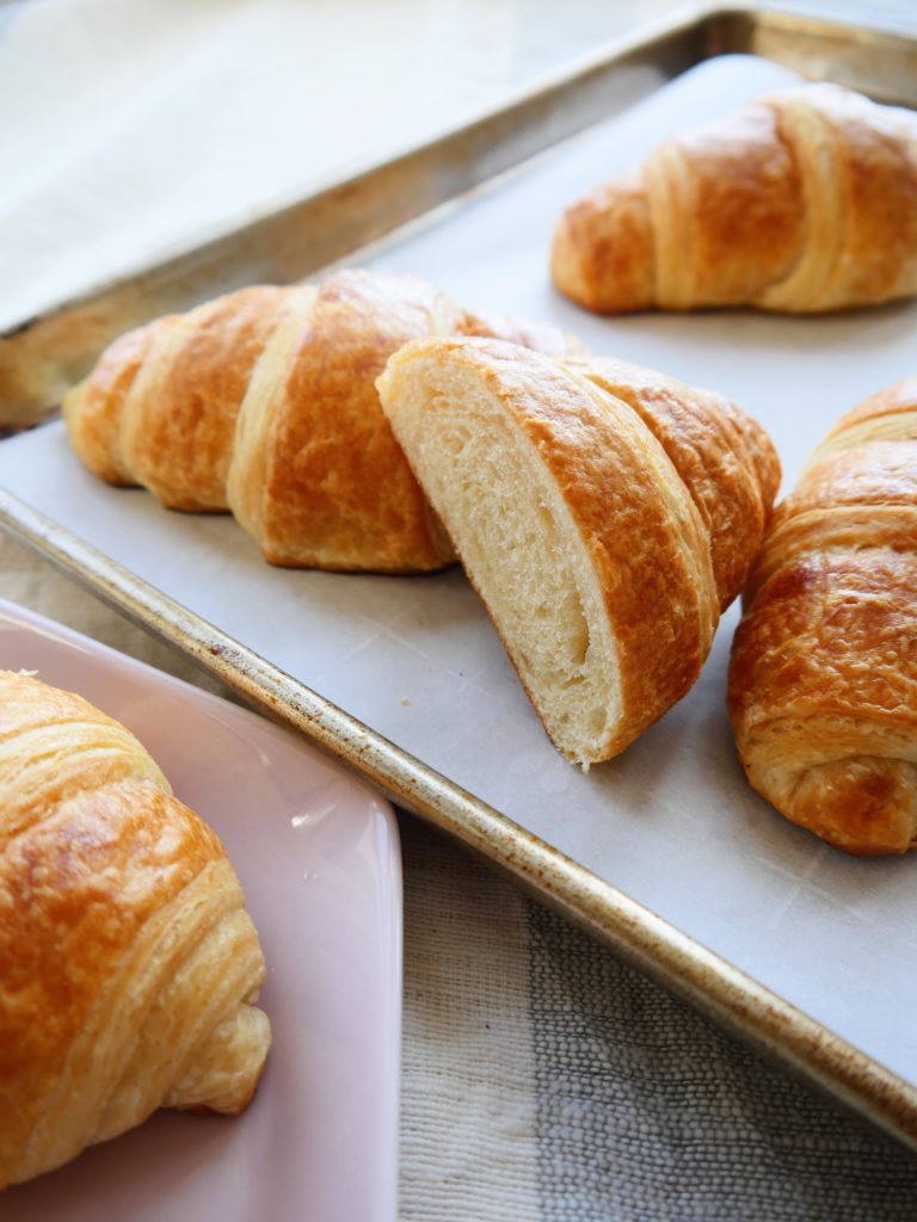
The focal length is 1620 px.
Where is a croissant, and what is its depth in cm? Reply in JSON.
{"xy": [281, 417], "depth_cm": 38.4}
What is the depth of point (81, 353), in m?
0.457
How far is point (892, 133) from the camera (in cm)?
48.0
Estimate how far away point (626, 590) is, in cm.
33.3
